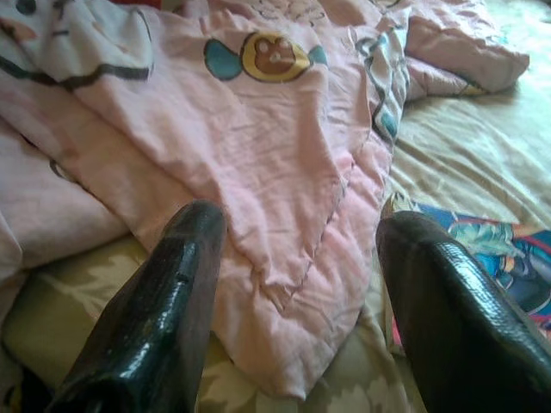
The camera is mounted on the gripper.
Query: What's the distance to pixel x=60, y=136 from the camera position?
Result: Approximately 253 mm
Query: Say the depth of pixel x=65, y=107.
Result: Approximately 260 mm
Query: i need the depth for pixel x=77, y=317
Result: Approximately 236 mm
